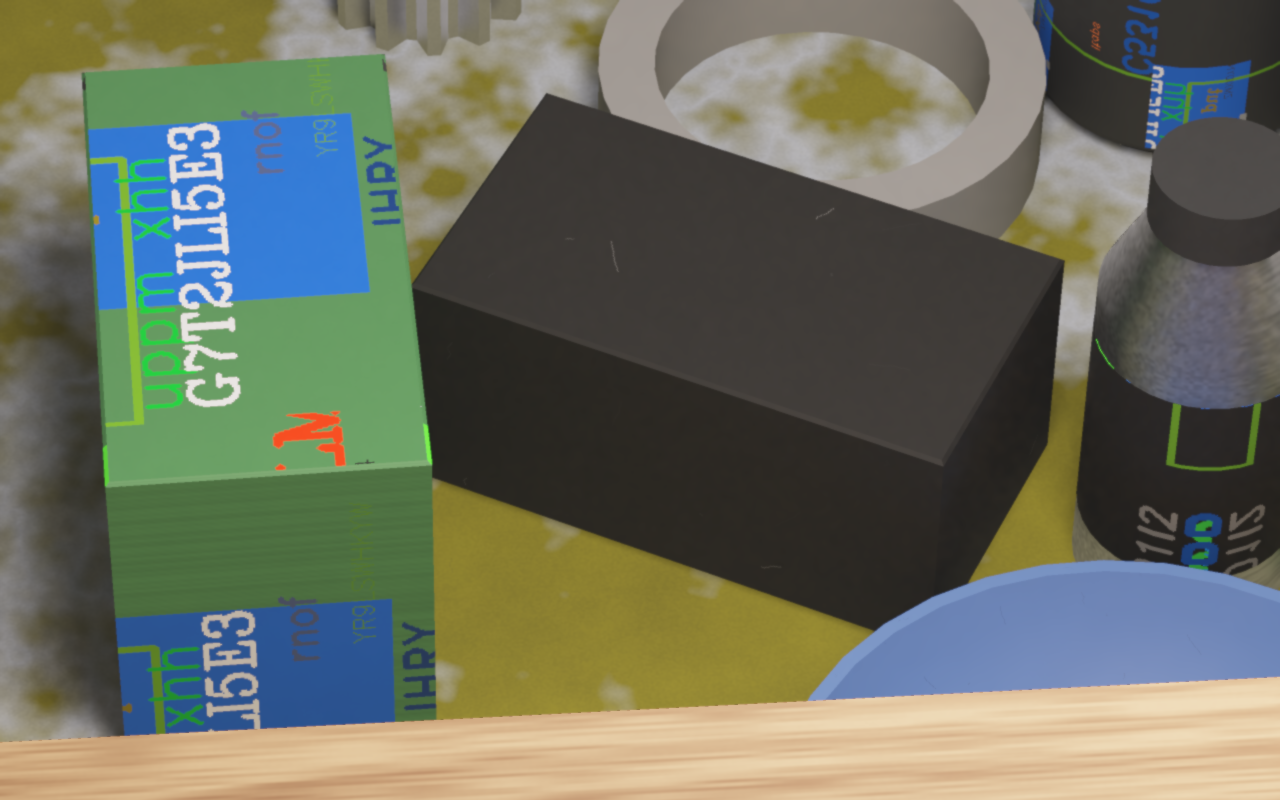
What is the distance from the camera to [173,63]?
1.31 meters

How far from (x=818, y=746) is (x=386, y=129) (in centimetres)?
56.7

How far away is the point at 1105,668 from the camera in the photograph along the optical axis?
1157mm

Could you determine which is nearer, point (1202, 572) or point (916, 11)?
point (1202, 572)

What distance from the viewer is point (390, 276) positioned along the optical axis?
114.7 cm

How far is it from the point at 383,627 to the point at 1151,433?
0.530ft

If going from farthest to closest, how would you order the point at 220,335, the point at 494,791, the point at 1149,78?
the point at 1149,78
the point at 220,335
the point at 494,791

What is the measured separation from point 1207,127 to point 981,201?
0.417 feet

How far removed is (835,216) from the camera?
1.20 metres

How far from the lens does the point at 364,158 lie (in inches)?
46.12

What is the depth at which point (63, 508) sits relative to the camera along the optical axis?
3.974ft

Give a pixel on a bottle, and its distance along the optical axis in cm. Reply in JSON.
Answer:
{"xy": [1189, 365], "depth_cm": 113.7}

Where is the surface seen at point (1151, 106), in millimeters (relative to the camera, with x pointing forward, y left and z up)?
(1279, -116, 66)

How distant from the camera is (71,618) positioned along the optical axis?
1.19 m

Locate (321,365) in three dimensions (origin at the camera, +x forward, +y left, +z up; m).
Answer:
(1.129, 0.064, 0.007)

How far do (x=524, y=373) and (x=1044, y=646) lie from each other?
124mm

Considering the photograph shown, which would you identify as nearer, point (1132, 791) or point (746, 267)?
point (1132, 791)

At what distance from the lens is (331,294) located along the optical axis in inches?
45.00
